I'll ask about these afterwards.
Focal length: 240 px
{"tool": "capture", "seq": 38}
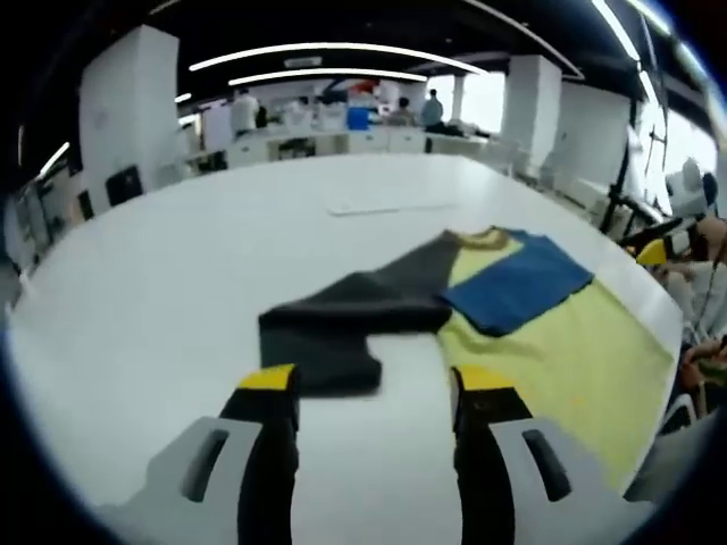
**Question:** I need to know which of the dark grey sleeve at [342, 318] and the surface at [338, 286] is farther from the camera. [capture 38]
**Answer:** the surface at [338, 286]

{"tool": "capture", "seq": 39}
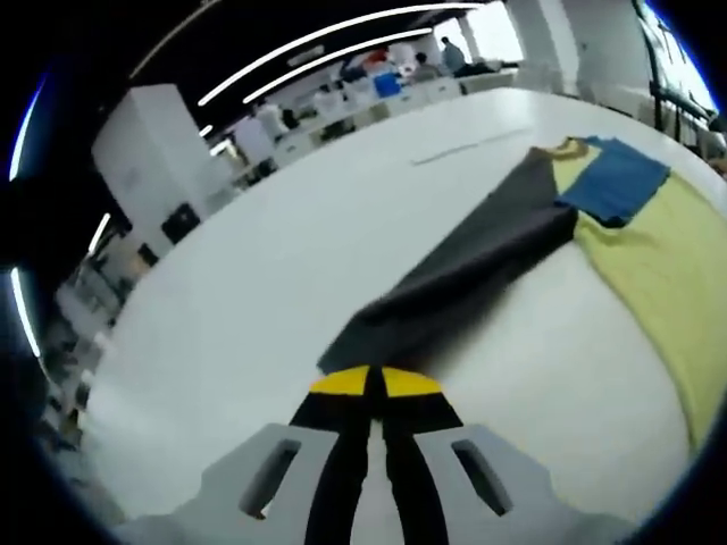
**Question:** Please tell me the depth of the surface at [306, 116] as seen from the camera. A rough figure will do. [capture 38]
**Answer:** 1.8 meters

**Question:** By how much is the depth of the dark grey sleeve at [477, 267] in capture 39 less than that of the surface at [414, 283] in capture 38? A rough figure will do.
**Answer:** 0.1 meters

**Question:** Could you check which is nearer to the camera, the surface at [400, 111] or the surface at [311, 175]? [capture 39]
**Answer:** the surface at [311, 175]

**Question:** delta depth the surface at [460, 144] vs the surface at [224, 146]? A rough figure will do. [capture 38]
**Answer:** 1.0 meters

